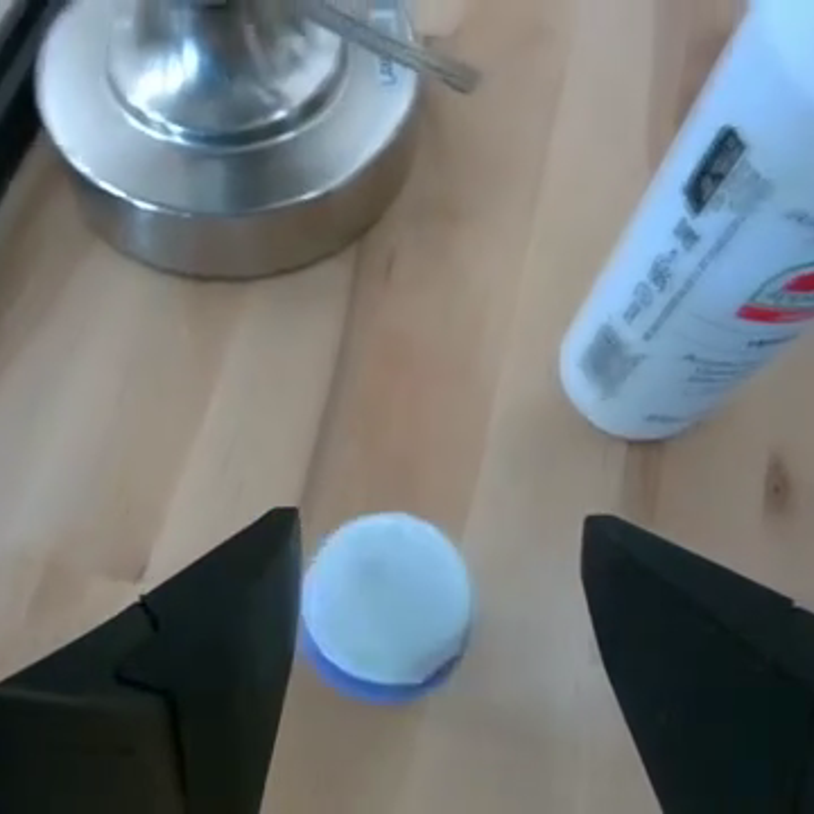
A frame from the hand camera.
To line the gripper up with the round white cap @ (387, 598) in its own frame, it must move 1.2 centimeters down.
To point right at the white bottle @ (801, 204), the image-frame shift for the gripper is up.
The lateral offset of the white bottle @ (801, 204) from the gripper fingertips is 6.1 centimeters to the right.
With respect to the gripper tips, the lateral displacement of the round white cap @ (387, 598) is 0.8 centimeters to the left.
